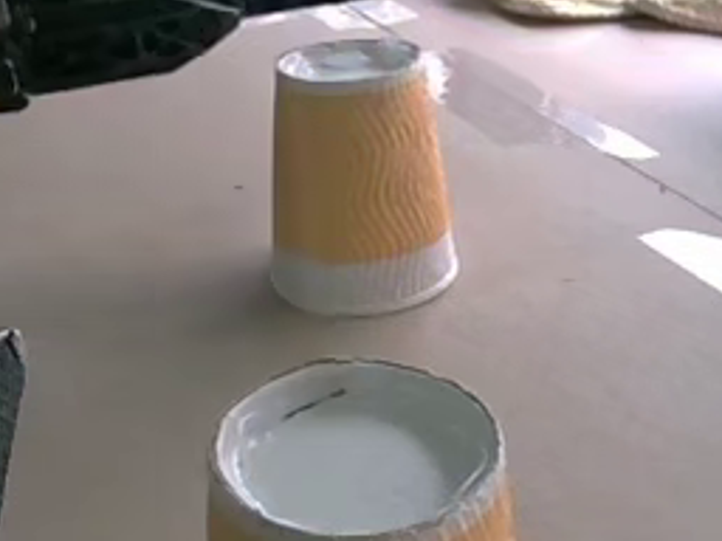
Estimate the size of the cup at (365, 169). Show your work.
Actual size ≈ 9.8 cm
Endpoints: (365, 40), (365, 314)
Size in the image = 314 - 40 = 274 px
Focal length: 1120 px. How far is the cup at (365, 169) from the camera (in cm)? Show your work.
Depth = focal length * actual size / size in the image = 1120 * 9.8 / 274 = 40.1 cm
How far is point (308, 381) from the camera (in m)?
0.218
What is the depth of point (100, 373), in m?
0.374
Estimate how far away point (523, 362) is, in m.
0.361
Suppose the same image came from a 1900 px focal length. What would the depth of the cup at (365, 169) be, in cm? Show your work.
Depth = focal length * actual size / size in the image = 1900 * 9.8 / 274 = 68.0 cm
